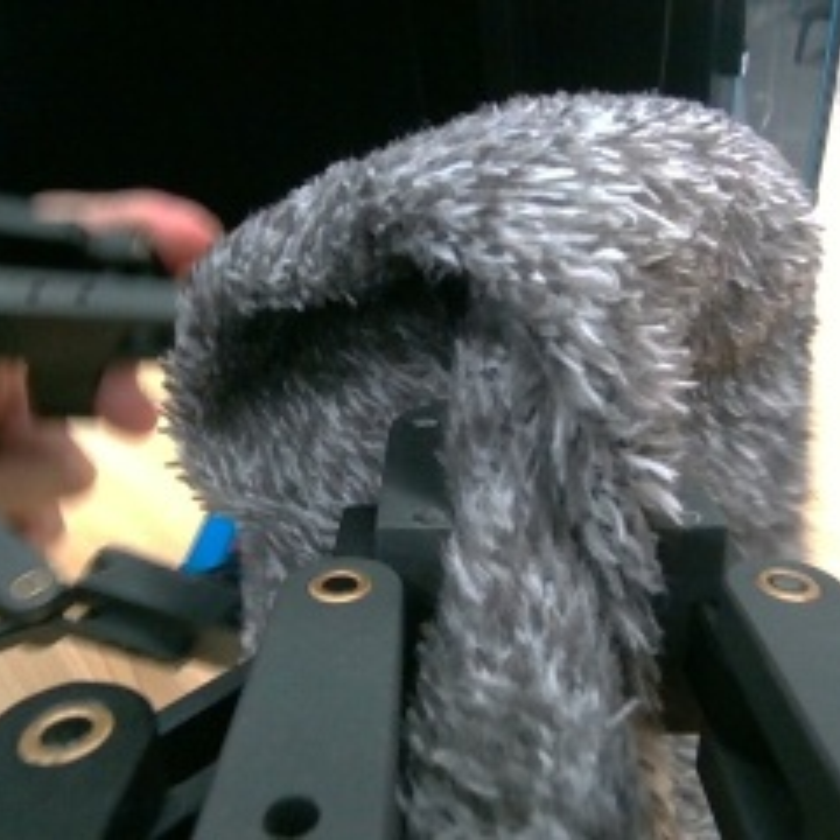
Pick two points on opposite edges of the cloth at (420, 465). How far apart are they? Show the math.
True size ≈ 11.2 cm
Edge pixels: (183, 465), (806, 465)
Size in pixels = 806 - 183 = 623 px
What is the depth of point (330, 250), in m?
0.096
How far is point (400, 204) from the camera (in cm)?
9.0
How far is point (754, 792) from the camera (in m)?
0.069
